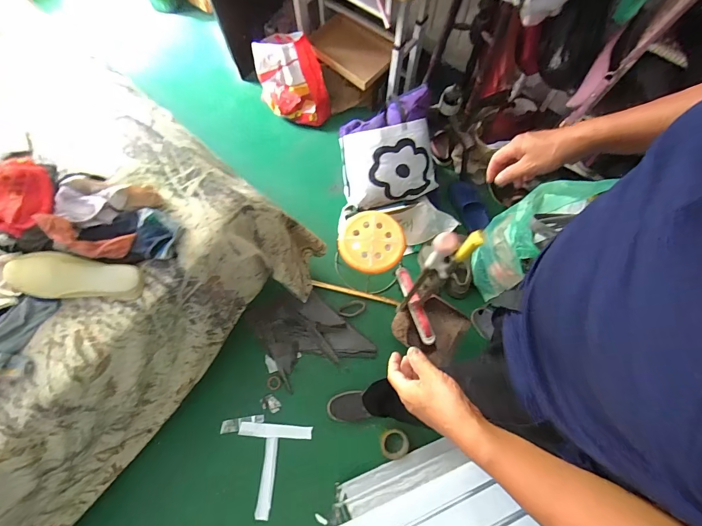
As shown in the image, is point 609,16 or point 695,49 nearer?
point 695,49

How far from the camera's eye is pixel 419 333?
3.967ft

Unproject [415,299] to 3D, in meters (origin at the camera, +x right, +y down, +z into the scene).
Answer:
(0.212, 0.120, 1.159)

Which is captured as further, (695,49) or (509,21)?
(509,21)

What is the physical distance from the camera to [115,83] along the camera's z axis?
1050 mm

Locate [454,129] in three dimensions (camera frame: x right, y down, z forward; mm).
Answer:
(483, -622, 1633)

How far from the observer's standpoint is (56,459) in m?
0.848

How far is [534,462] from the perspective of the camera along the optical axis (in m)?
0.371

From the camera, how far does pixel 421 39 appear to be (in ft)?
4.920

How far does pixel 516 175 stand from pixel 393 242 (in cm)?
68.6

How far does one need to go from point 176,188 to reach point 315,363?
2.737 feet

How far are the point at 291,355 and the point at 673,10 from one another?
1.462 m

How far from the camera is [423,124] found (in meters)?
1.318

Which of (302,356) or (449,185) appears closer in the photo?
(302,356)

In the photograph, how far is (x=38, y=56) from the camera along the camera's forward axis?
1.069 meters

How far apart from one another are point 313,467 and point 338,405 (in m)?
0.250

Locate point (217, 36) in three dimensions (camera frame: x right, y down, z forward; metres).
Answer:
(-0.884, -1.498, 2.322)

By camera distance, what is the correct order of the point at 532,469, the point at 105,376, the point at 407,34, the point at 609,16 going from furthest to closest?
the point at 407,34 > the point at 609,16 > the point at 105,376 > the point at 532,469

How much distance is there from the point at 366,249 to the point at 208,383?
0.828m

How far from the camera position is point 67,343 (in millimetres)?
713

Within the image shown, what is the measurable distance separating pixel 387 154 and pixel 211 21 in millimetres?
1754

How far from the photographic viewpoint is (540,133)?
0.548 metres

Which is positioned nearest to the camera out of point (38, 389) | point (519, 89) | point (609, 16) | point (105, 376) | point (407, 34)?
point (38, 389)
